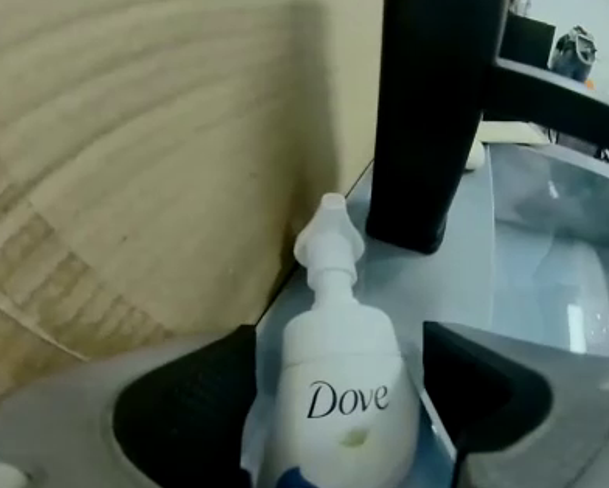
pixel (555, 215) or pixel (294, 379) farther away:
Pixel (555, 215).
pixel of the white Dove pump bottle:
(336, 415)
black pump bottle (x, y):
No black pump bottle in view.
